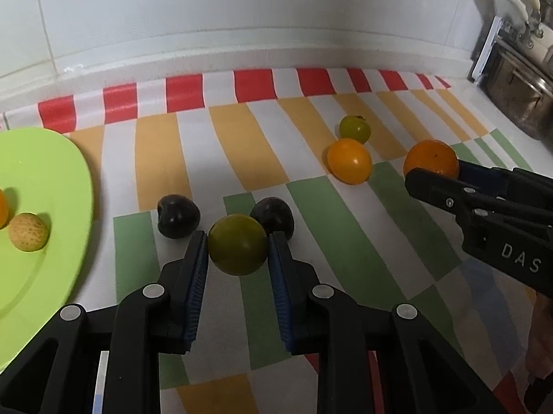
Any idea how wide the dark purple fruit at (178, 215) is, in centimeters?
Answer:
2.5 centimeters
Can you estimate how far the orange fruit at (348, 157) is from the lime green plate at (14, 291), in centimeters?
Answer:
25.1 centimeters
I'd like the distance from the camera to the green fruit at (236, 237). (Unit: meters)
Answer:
0.113 meters
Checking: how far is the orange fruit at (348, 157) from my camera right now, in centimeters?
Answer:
19.5 centimeters
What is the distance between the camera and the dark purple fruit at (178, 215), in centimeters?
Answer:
15.9 centimeters
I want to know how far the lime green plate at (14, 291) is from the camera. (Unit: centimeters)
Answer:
12.3 centimeters
